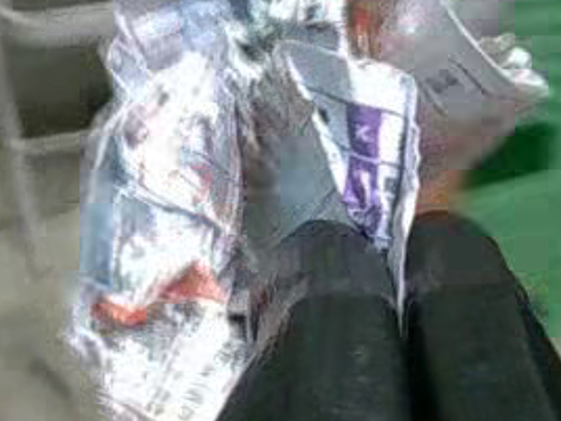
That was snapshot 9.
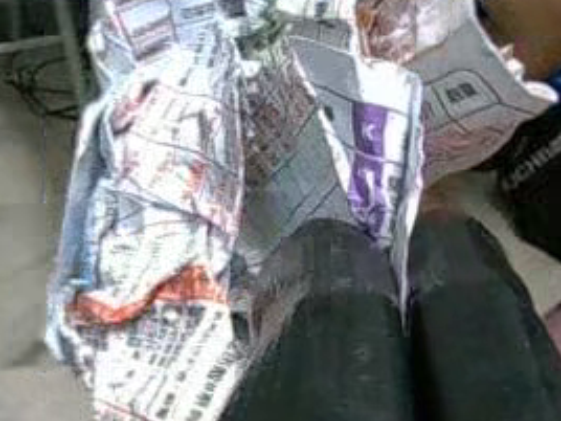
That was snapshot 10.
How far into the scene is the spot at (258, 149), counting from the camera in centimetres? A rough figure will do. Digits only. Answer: 13
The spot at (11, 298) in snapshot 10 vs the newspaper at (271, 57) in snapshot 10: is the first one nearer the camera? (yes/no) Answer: no
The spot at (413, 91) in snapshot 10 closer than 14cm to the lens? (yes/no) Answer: yes
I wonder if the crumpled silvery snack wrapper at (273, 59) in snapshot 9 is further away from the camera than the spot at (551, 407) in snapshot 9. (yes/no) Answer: yes
